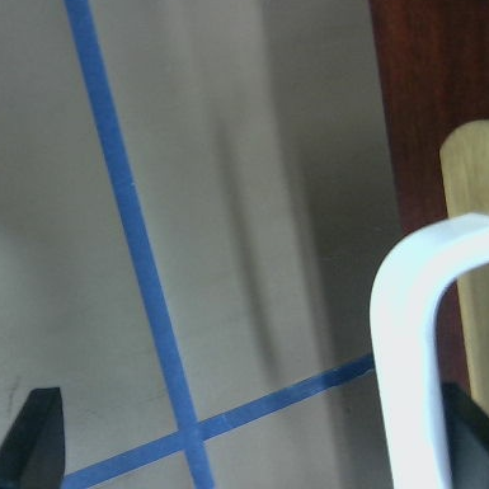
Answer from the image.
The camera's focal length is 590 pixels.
I can touch the white handle at 417,362 with my fingertips by moving 3.7 cm right, 2.2 cm up and 2.8 cm back.
